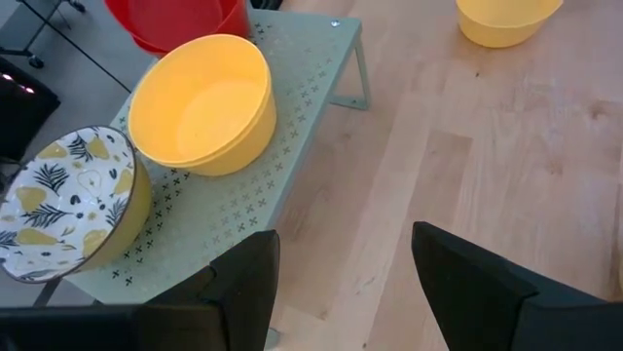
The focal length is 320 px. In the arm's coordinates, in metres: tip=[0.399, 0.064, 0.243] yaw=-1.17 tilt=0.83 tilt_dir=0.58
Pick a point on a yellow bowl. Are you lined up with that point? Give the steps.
Yellow bowl: pixel (201, 122)
Where the gripper would land if lowered straight down: (372, 301)
Gap right in the picture ≈ -0.128 m
Gap up in the picture ≈ 0.134 m
Picture right, in the arm's axes = (cos(yaw), sin(yaw)) = (cos(-1.17), sin(-1.17)) = (0.390, -0.921)
Picture up, in the arm's axes = (-sin(yaw), cos(yaw)) = (0.921, 0.390)
Move = gap right * picture right + gap up * picture up = -0.128 * (0.390, -0.921) + 0.134 * (0.921, 0.390) = (0.073, 0.170) m
New position = tip + move = (0.399, 0.064) + (0.073, 0.170) = (0.472, 0.234) m
Distance to move = sqrt(0.073^2 + 0.170^2) = 0.185 m
Lined up (within 0.02 m)? 0.185 >= 0.02, so no
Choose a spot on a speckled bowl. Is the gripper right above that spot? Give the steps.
Speckled bowl: pixel (74, 210)
Where the gripper would land if lowered straight down: (372, 301)
Gap right in the picture ≈ -0.242 m
Gap up in the picture ≈ 0.065 m
Picture right, in the arm's axes = (cos(yaw), sin(yaw)) = (cos(-1.17), sin(-1.17)) = (0.390, -0.921)
Picture up, in the arm's axes = (-sin(yaw), cos(yaw)) = (0.921, 0.390)
Move = gap right * picture right + gap up * picture up = -0.242 * (0.390, -0.921) + 0.065 * (0.921, 0.390) = (-0.035, 0.248) m
New position = tip + move = (0.399, 0.064) + (-0.035, 0.248) = (0.364, 0.312) m
Distance to move = sqrt((-0.035)^2 + 0.248^2) = 0.250 m
Lined up (within 0.02 m)? 0.250 >= 0.02, so no
